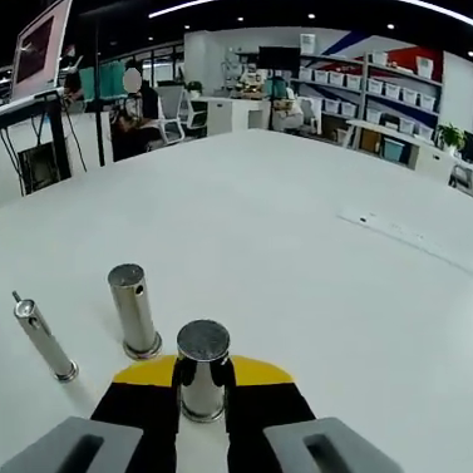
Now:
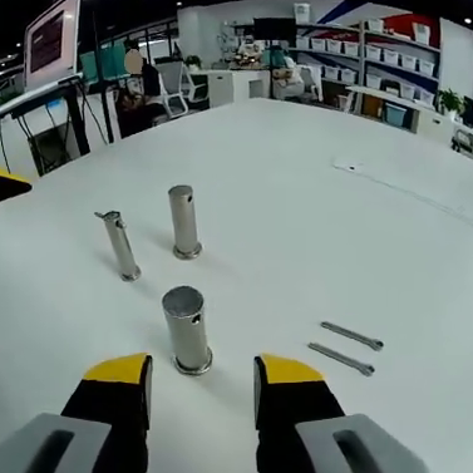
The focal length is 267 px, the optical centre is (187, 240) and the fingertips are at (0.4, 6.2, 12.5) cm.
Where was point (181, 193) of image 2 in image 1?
[130, 282]
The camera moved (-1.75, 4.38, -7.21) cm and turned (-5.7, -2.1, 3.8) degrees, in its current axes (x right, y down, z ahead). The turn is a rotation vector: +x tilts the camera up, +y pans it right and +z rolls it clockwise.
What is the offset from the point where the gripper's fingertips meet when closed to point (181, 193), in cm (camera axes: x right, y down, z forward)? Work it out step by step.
Match in image 1: (130, 282)
Lens distortion: small
With the camera's turn undone = (130, 282) rotated by (5.7, 2.1, -3.8) degrees = (143, 258)
Shift in y = 258 - 193 = 65 px
Pixels from centre = 258 - 240 = 18 px
Depth = (focal length * move down - pixels from centre * move ahead) / shift = (267 * 4.38 - 18 * (-7.21)) / 65 = (1169.46 - (-129.78)) / 65 = 1299.24 / 65 = 20.0 cm
Right of the camera = (x - centre x) * depth / focal length = (181 - 187) * 20.0 / 267 = -0.4 cm
Down from the camera = (y - centre y) * depth / focal length = (193 - 240) * 20.0 / 267 = -3.5 cm
From the fingertips = (right, down, depth) - fingertips = (-0.4, -3.5, 20.0) - (0.4, 6.2, 12.5) = (-0.8, -9.7, 7.5) cm
Between the fingers? no
